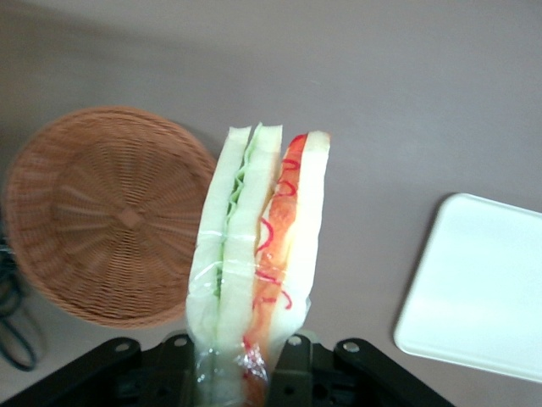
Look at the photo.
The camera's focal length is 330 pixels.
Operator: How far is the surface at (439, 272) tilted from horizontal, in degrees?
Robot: 1°
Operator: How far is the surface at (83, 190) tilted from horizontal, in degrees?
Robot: 0°
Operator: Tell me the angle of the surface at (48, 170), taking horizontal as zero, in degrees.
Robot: 59°
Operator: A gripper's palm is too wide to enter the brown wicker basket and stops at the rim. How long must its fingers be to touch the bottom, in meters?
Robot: 0.045 meters
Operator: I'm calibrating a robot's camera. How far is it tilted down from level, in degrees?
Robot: 79°
